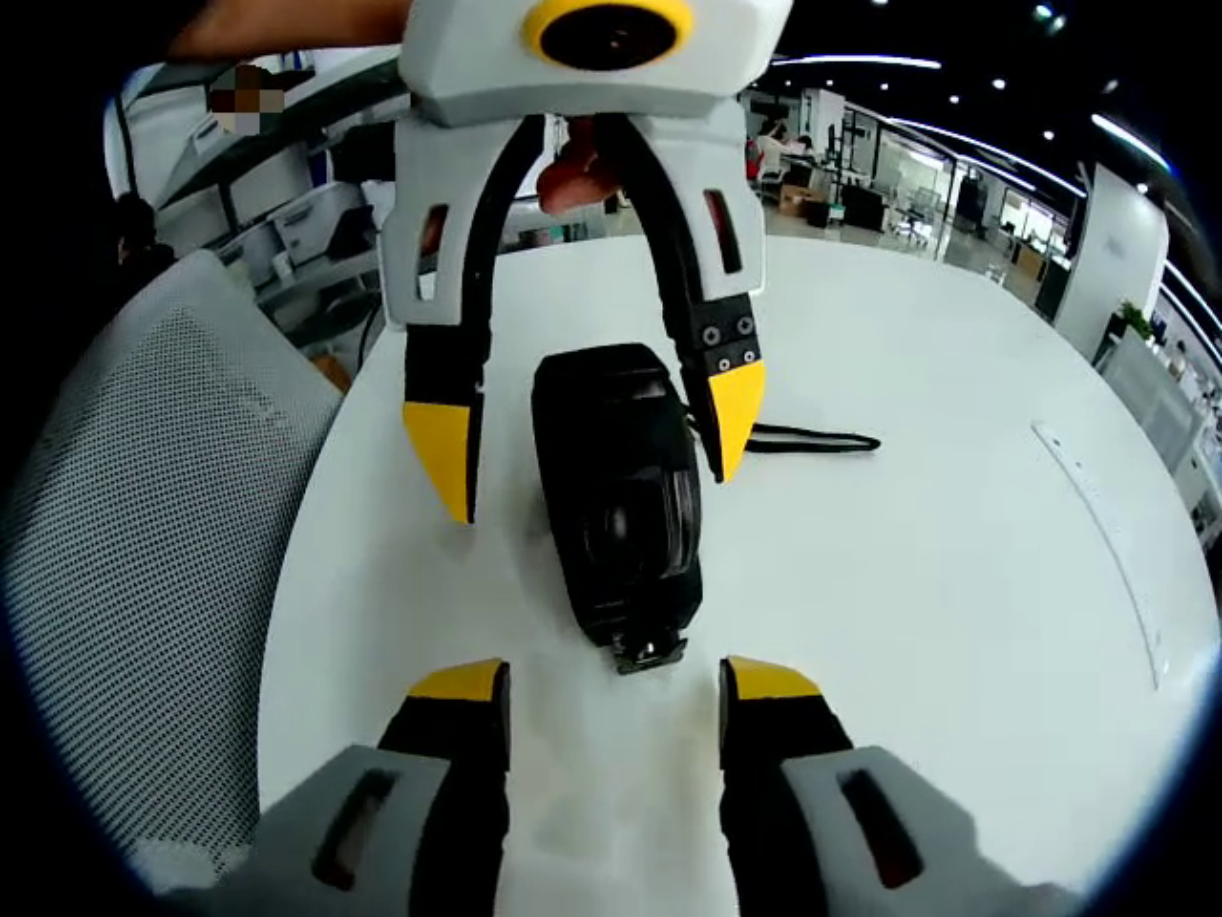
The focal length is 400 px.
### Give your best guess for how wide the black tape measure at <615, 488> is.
42 millimeters

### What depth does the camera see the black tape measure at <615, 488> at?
102 millimeters

